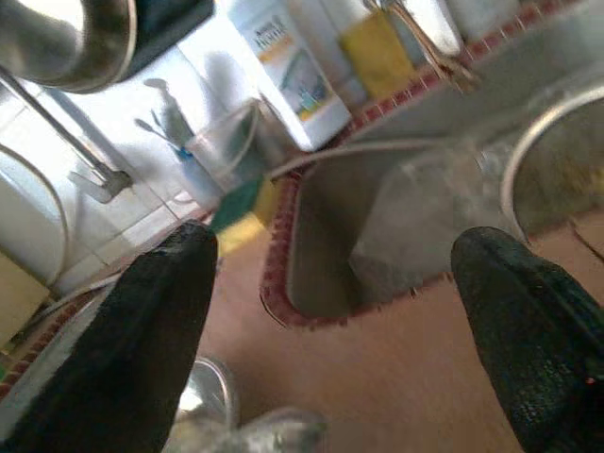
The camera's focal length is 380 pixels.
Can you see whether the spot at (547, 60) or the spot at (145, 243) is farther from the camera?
The farther one is the spot at (145, 243).
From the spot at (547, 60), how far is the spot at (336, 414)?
Just about 17.4 in.
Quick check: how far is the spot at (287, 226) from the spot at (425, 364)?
That's roughly 8.9 in.
